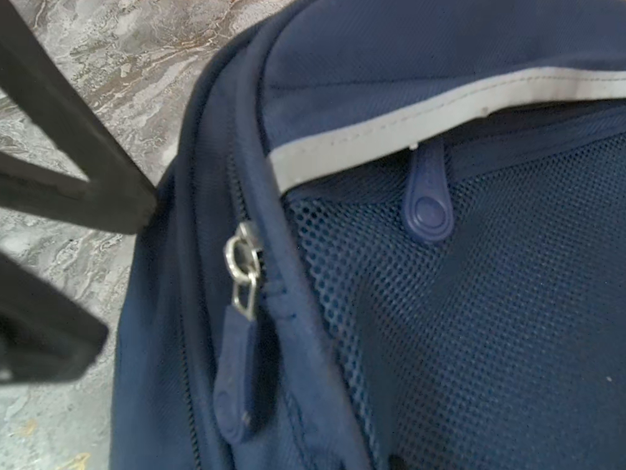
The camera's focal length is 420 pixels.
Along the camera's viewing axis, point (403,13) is 0.11 m out.
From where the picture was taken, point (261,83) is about 0.09 m away.
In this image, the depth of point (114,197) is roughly 0.10 m.
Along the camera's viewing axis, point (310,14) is 0.10 m out.
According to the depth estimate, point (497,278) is 0.10 m from the camera.
